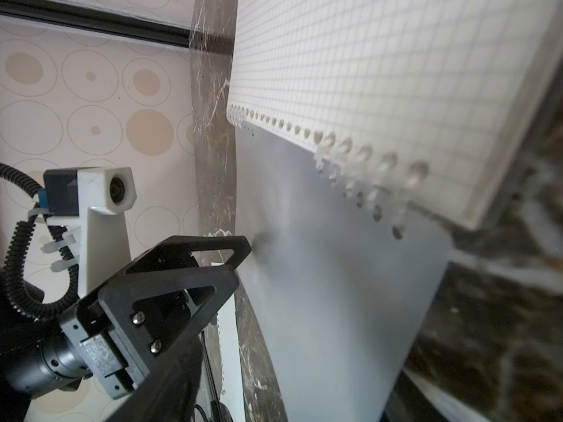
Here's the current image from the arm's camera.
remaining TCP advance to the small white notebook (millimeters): 14
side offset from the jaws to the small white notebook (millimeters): right 32
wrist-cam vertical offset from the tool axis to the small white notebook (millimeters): up 86
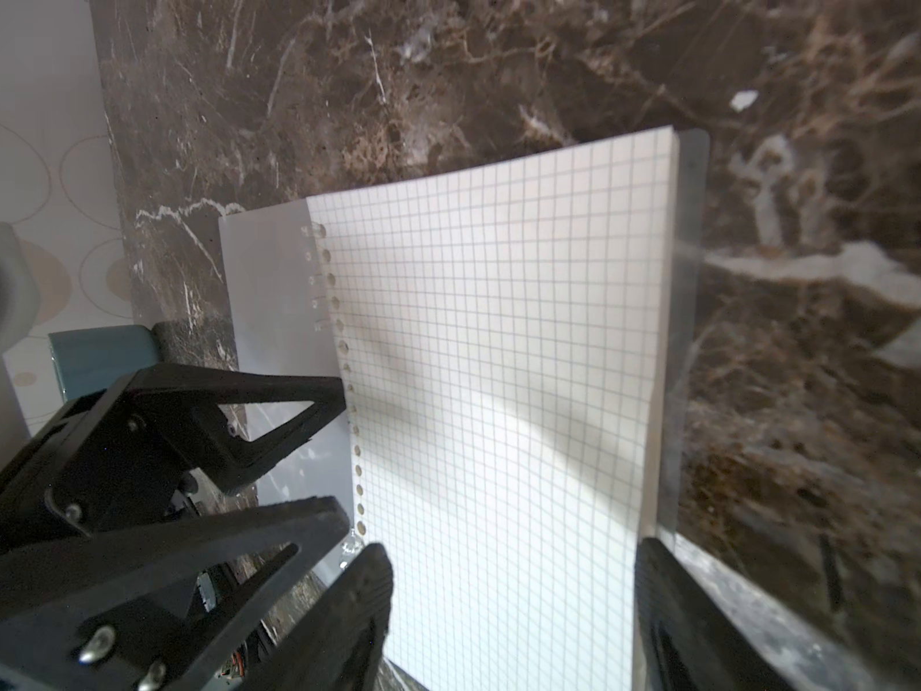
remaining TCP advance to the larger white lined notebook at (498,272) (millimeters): 56
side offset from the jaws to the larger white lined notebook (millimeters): left 4
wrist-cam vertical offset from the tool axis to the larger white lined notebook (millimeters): up 52
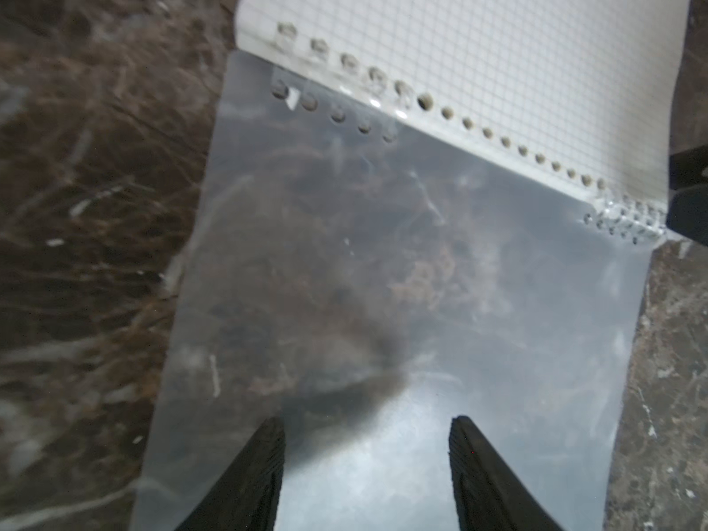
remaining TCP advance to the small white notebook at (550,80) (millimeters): 86
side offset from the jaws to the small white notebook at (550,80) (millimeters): right 79
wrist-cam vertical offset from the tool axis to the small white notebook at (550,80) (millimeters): up 96
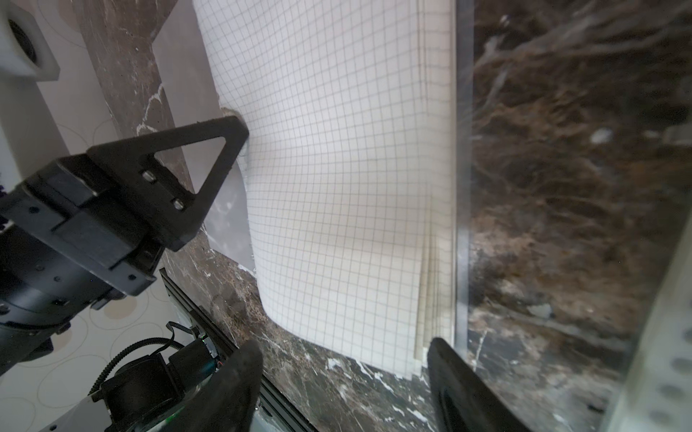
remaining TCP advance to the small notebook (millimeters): 66
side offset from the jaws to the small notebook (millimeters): left 5
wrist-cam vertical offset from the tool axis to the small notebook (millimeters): up 91
